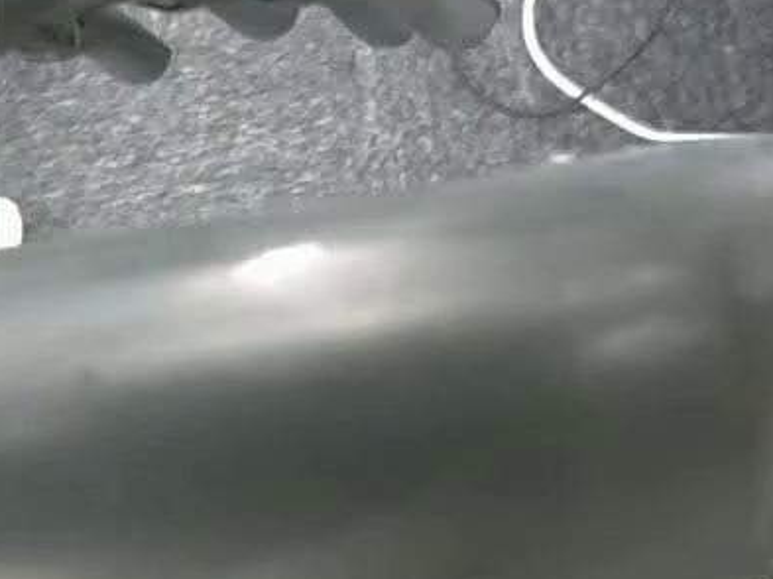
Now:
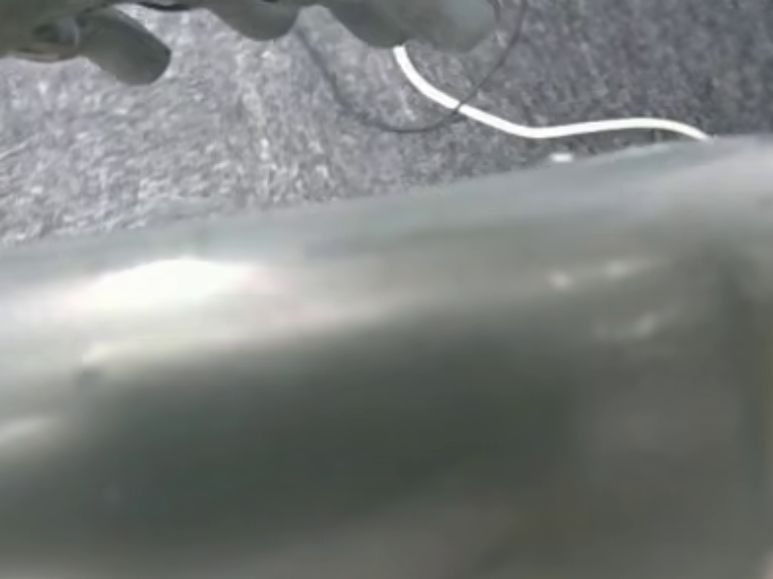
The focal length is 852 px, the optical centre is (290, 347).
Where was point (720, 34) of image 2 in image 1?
out of view
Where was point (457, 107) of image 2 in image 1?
[579, 96]
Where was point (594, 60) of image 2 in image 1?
[737, 65]
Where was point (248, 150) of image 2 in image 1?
[353, 110]
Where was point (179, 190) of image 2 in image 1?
[277, 141]
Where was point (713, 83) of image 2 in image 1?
out of view
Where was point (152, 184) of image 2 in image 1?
[250, 130]
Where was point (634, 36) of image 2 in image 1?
out of view
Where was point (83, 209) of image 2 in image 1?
[177, 146]
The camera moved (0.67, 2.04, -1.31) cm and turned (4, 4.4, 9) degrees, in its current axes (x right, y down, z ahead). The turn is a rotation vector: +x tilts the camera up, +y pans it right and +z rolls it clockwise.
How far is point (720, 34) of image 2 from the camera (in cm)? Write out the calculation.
Match in image 1: out of view, so can't triangulate
Depth ≈ 65.9 cm
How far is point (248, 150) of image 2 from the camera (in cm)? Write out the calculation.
Match in image 1: (353, 110)
Lens distortion: small
With the camera's turn undone = (353, 110) rotated by (-4, -4.4, -9) degrees = (255, 171)
Parallax in y = 171 - 150 = 21 px
Pixels from centre = 171 - 347 = -176 px
Depth = (focal length * move down - pixels from centre * move ahead) / parallax = (852 * 2.04 - (-176) * (-1.31)) / 21 = (1738.08 - 230.56) / 21 = 1507.52 / 21 = 71.8 cm
